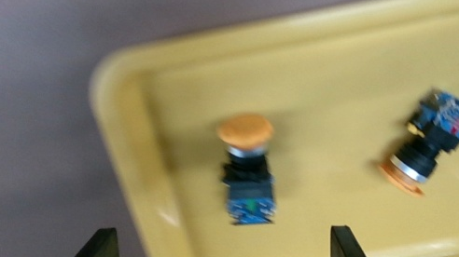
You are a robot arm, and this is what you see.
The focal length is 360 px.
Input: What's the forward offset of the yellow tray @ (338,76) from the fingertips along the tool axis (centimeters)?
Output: 11.0 centimeters
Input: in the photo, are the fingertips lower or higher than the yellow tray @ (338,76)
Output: lower
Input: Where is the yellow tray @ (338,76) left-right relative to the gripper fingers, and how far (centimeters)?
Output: right 7.8 centimeters
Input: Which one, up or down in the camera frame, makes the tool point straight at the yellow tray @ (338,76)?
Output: up
